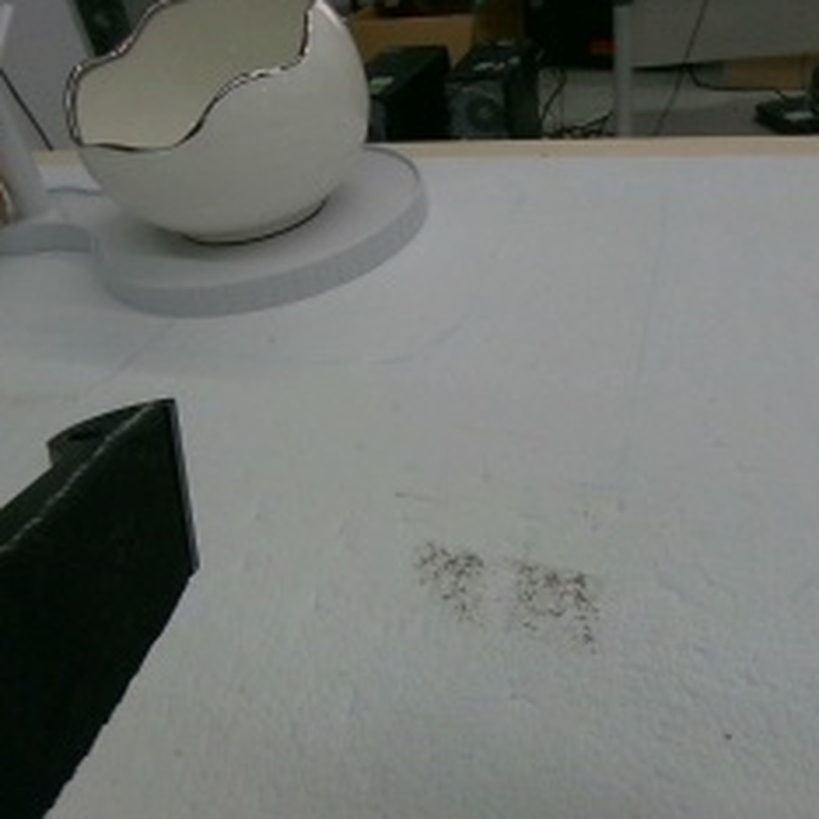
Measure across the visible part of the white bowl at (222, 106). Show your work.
Actual size: about 12.3 cm
Edge pixels: (85, 161), (360, 69)
Size in pixels = sqrt((360 - 85)^2 + (161 - 69)^2) = 290 px
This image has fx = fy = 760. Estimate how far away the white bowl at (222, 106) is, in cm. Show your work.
Depth = focal length * actual size / size in pixels = 760 * 12.3 / 290 = 32.2 cm
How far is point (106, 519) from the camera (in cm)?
7.1
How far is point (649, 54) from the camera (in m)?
1.730
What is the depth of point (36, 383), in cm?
30.7
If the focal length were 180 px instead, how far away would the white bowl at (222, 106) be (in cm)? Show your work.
Depth = focal length * actual size / size in pixels = 180 * 12.3 / 290 = 7.6 cm
